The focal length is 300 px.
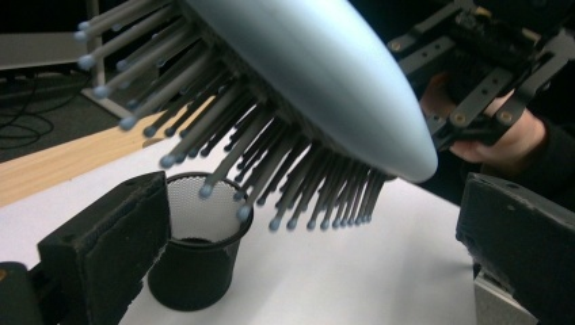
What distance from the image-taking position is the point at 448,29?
16.9cm

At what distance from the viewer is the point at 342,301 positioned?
331 millimetres

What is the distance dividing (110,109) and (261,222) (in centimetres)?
159.2

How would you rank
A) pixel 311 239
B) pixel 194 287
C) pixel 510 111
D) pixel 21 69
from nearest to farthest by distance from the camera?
pixel 510 111 → pixel 194 287 → pixel 311 239 → pixel 21 69

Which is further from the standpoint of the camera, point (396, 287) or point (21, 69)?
point (21, 69)

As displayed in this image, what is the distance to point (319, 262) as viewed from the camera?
0.368m

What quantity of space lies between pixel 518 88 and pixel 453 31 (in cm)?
4.7

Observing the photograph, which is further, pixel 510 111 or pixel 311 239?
pixel 311 239

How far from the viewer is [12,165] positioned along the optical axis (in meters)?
0.375

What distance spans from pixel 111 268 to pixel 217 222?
239 millimetres

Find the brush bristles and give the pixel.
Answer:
[271,163]

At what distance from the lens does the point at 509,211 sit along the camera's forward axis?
7.2 cm

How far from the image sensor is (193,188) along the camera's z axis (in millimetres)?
289

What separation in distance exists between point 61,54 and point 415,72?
1.816m

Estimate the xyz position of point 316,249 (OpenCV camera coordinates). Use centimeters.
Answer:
(3.8, 11.4, 38.3)

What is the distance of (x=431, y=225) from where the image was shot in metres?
0.489

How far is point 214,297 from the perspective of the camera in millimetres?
283

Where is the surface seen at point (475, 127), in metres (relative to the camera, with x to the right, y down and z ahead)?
(0.097, -0.018, 0.151)
